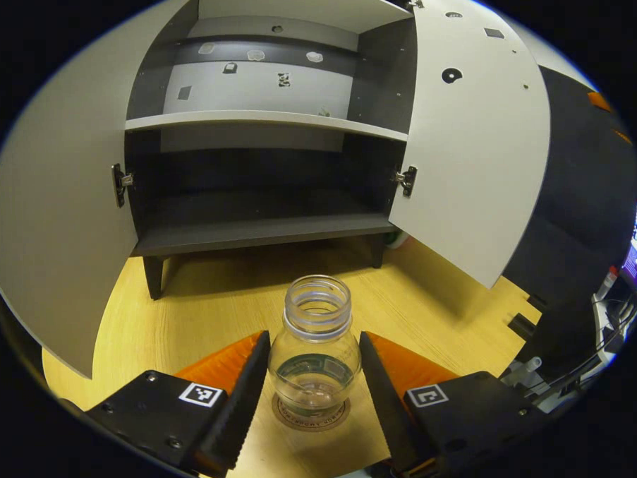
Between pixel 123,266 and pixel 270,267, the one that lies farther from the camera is pixel 270,267.
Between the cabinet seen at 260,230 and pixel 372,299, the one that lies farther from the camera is pixel 372,299.
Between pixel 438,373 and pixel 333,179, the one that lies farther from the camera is pixel 333,179.
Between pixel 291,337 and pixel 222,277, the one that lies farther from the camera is pixel 222,277.
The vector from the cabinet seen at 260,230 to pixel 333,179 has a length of 34.1 centimetres.
